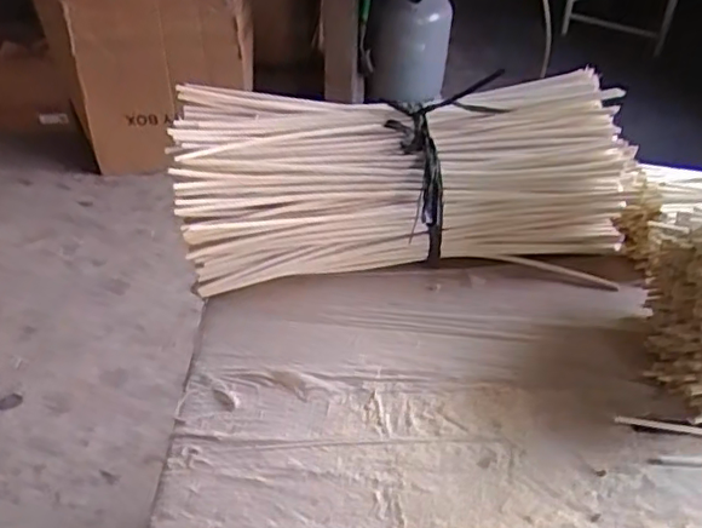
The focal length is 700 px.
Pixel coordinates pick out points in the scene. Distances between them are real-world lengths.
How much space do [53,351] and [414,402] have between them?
122.9cm

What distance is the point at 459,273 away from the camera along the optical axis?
93.0 centimetres

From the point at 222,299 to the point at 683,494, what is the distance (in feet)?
1.795

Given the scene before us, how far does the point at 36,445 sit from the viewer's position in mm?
1515

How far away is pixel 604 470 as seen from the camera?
2.317ft

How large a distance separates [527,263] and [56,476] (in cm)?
109.5

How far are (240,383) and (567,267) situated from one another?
0.479 m

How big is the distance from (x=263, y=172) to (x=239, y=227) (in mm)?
70

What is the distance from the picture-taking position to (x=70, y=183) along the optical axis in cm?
223.4

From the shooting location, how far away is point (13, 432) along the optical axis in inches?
60.42

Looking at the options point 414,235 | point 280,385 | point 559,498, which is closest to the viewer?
point 559,498

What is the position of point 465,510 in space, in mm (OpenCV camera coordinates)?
(110, 236, 668)

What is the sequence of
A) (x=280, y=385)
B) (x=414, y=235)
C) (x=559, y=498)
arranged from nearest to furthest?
(x=559, y=498)
(x=280, y=385)
(x=414, y=235)

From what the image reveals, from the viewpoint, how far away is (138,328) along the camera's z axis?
1.755m

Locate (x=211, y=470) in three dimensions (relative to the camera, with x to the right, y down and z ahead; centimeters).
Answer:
(-14.1, 20.8, 70.3)

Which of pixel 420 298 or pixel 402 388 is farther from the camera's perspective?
pixel 420 298

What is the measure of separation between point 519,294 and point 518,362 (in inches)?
4.83

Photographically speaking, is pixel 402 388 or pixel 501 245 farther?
pixel 501 245

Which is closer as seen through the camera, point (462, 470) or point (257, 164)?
point (462, 470)

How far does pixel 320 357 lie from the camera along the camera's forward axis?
80.9 cm

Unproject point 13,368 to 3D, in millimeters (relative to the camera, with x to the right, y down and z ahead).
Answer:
(-806, 250, 1668)

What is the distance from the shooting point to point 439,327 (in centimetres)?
85.3

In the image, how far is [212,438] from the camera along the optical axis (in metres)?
0.727
